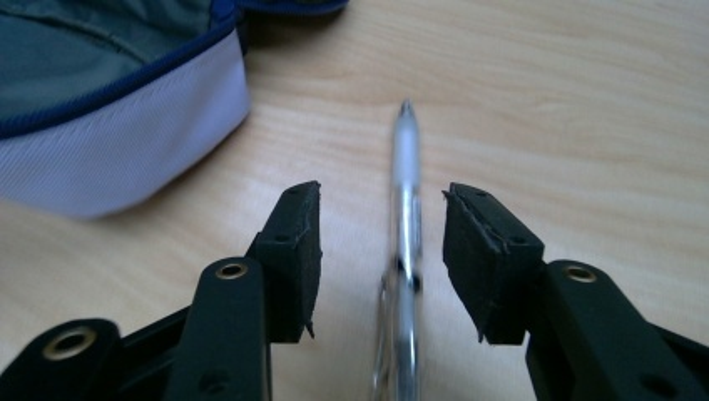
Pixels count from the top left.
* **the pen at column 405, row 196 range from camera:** 152mm
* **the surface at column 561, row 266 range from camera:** 70mm
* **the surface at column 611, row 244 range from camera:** 145mm
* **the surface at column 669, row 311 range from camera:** 131mm
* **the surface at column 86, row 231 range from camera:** 141mm
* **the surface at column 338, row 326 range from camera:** 125mm
